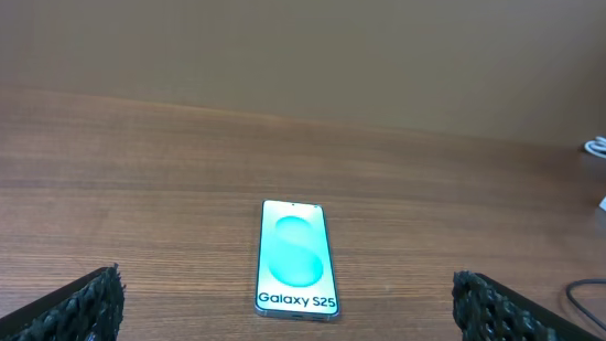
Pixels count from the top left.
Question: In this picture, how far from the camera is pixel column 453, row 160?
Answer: 60.3 centimetres

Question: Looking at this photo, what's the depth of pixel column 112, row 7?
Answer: 48.7 centimetres

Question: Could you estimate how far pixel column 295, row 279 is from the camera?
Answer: 31.7 centimetres

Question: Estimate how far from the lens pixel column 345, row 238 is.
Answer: 38.1 centimetres

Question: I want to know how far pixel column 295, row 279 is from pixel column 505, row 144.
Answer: 60.0 centimetres

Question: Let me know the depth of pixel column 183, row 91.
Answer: 56.8 centimetres

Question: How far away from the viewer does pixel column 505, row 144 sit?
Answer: 72.5 centimetres

